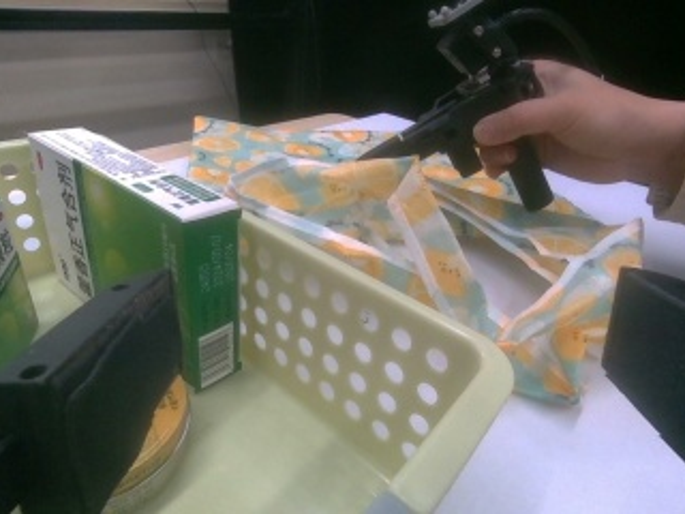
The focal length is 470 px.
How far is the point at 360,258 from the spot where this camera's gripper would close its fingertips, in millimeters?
133

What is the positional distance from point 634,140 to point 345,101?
1319mm

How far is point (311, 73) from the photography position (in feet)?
5.248

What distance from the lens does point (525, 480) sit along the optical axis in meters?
0.200

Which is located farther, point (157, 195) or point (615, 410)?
point (615, 410)

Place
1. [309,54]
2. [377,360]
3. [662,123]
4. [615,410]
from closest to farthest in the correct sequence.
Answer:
[377,360], [615,410], [662,123], [309,54]

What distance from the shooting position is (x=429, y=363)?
0.162 meters

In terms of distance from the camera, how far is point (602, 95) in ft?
0.949

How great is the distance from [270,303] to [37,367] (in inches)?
5.98

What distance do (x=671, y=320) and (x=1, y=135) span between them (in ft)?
5.324

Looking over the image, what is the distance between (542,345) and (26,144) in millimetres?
307

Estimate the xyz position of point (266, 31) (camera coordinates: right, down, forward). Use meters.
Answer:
(-0.252, -0.749, 1.539)

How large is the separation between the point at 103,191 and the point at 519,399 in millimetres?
228

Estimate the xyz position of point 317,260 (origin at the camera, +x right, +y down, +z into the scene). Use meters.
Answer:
(-0.010, 0.001, 0.186)

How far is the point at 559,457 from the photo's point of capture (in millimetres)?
212

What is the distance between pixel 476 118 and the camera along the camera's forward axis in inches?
12.13

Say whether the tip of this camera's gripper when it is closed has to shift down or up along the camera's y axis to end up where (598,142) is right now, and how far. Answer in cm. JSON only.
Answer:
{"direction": "up", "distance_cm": 8.1}

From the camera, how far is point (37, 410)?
0.191 ft

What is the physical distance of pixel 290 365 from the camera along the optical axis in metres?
0.219

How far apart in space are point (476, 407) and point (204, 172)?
0.366 meters

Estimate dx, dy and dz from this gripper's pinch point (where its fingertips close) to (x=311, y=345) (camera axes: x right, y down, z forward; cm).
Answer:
(-2.4, 3.1, 9.0)

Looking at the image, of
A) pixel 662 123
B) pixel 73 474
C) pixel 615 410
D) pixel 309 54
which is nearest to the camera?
pixel 73 474

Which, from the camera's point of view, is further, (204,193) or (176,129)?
(176,129)

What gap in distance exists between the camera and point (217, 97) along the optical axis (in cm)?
172.1

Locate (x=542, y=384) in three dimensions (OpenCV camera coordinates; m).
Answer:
(0.104, 0.067, 0.241)

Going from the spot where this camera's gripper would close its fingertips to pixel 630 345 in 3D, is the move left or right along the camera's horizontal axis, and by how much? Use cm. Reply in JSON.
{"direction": "right", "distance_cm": 4.2}

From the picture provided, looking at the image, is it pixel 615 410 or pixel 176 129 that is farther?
pixel 176 129
